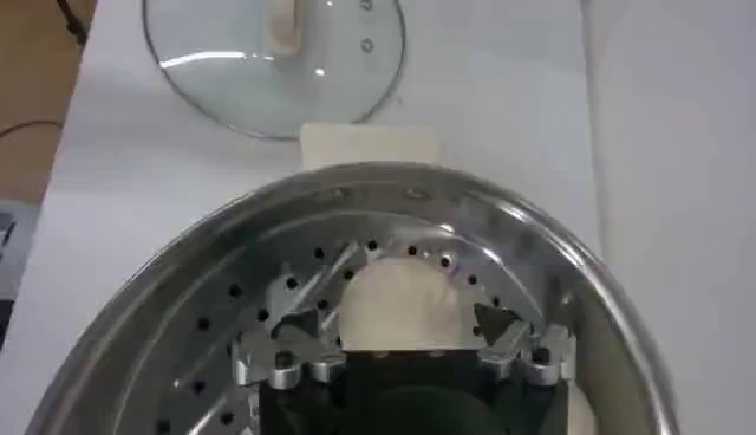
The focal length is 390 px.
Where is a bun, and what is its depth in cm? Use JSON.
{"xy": [399, 305], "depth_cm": 24.0}
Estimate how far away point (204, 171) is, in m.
0.386
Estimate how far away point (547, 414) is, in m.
0.115
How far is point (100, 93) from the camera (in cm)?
38.1
